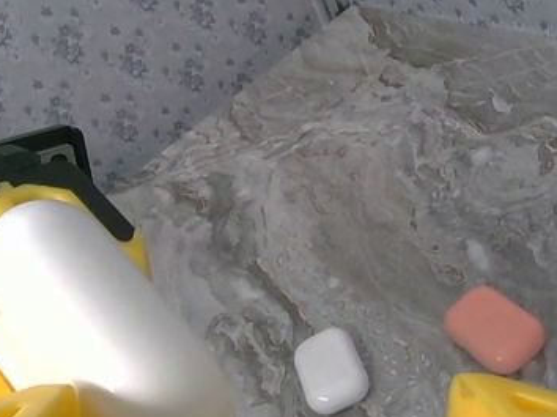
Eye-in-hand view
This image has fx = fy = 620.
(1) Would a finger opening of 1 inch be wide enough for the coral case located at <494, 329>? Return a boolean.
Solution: False
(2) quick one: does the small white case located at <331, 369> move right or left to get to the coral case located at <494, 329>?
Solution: Right.
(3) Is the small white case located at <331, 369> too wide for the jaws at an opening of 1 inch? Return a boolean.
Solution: True
